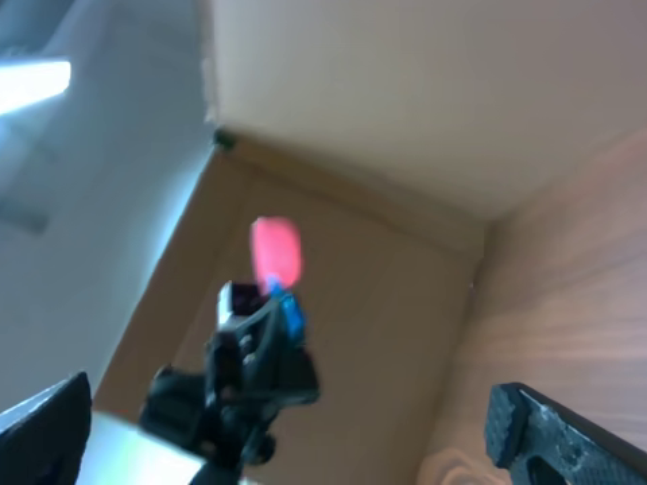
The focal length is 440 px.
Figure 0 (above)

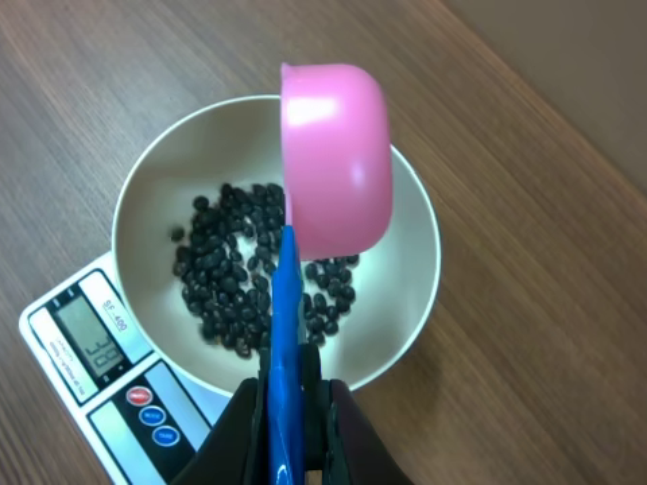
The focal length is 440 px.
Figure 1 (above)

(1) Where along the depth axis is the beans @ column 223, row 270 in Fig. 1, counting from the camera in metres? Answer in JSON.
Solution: {"result_m": 0.266}
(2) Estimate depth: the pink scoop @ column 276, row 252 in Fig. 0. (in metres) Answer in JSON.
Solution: {"result_m": 0.392}
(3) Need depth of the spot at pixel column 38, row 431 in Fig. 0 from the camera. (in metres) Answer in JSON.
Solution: {"result_m": 0.073}
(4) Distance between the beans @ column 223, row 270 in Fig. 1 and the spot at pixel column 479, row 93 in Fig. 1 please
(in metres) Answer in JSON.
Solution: {"result_m": 0.301}
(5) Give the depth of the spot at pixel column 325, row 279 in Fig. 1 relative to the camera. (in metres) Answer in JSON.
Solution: {"result_m": 0.282}
